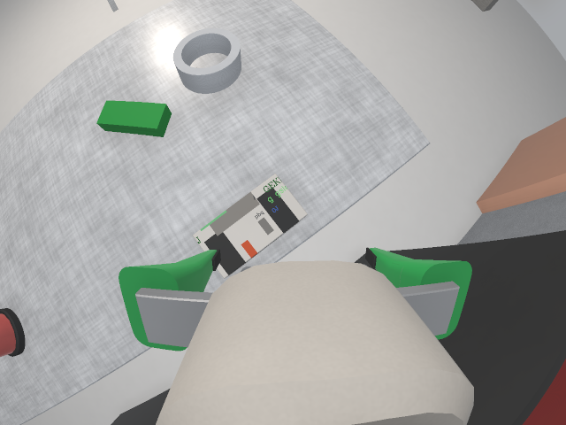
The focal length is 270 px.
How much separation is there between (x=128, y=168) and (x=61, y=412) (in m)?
1.477

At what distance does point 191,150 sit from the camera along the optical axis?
0.356m

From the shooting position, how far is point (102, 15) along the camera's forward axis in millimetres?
1137

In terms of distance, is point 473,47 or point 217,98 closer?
point 217,98

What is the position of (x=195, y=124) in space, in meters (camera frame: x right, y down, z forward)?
(-0.128, -0.129, 0.364)

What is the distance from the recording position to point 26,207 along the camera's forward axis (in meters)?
0.317

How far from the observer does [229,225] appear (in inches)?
11.96

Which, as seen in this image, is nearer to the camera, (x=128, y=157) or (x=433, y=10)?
(x=128, y=157)

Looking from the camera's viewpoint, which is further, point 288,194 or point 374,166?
point 374,166

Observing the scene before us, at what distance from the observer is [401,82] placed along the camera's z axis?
1180mm

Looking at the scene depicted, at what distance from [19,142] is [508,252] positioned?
90.3 cm

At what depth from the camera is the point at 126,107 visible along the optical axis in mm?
330

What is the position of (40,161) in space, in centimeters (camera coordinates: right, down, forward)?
(-43.4, -9.1, 33.2)

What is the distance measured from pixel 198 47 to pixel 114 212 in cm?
28.9

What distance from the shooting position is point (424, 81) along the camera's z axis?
1.201m

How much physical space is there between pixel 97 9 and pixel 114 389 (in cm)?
226.6

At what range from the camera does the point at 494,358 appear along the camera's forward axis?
7.28 inches
